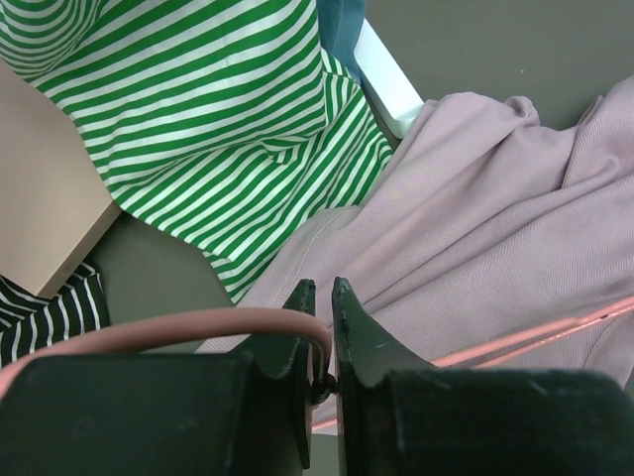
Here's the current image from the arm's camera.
Operator: How much distance separates the camera from the point at [169, 164]? [centimetres]
Robot: roughly 23.8 centimeters
Operator: In terms of distance from the camera, does the point at [474, 32] exceed the point at [153, 234]? Answer yes or no.
Robot: yes
Operator: Tell me the distance between the camera and the point at [461, 223]. [centimetres]
Robot: roughly 25.4 centimeters
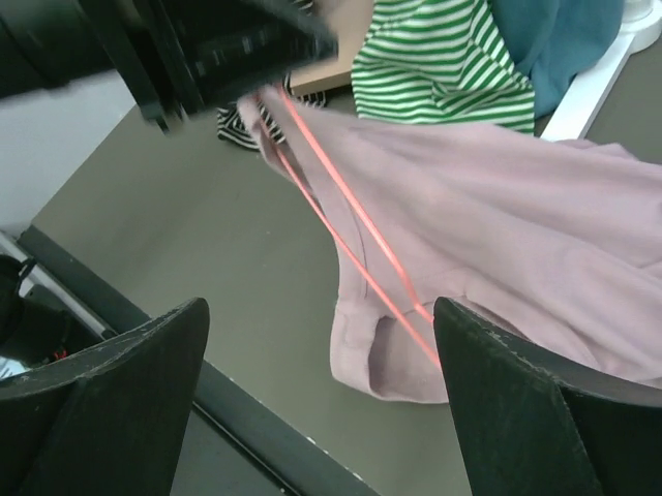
Operator: How much distance separates the camera from the point at [228, 198]? [centimetres]
Robot: roughly 48.5 centimeters
Operator: In terms of distance from the camera, does the point at [168, 362] exceed the point at [621, 285]? Answer yes or no.
Robot: no
Operator: Tell me the distance between the camera and the point at [262, 195]. [centimetres]
Robot: roughly 46.9 centimeters
